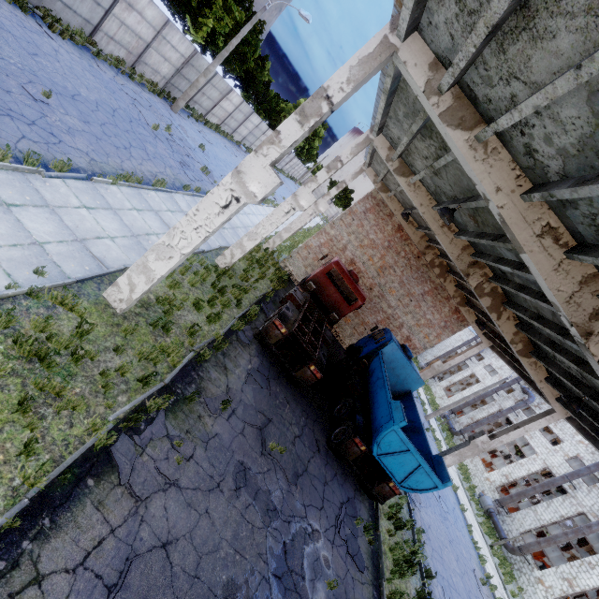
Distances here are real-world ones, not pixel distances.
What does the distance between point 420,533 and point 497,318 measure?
9726 millimetres

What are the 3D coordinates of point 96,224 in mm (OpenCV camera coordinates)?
(-5550, -2064, 8203)

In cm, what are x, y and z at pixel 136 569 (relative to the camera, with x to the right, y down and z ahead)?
(-245, 406, 450)

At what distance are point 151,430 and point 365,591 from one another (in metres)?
7.77

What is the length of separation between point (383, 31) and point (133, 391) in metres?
7.99

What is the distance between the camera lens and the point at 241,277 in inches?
535

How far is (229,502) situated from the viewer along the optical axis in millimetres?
6562

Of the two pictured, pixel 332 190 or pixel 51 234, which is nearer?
pixel 51 234

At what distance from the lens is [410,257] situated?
1875 cm

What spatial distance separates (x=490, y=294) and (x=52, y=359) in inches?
509

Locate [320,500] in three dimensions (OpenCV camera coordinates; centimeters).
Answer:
(64, 614, 916)

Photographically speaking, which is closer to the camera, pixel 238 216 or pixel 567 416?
pixel 567 416

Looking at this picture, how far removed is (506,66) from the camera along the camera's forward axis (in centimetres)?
378

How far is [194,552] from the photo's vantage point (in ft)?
17.6

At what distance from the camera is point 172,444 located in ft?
20.4

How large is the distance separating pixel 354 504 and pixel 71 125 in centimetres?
1599

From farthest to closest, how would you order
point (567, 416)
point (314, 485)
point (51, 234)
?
1. point (567, 416)
2. point (314, 485)
3. point (51, 234)

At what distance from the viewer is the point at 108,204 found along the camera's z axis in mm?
9086

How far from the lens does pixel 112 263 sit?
7734 millimetres

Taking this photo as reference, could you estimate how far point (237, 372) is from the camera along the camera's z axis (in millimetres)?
9484

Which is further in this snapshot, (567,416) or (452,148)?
(567,416)

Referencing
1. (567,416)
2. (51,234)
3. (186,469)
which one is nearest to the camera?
(186,469)

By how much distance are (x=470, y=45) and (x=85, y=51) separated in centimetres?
1857
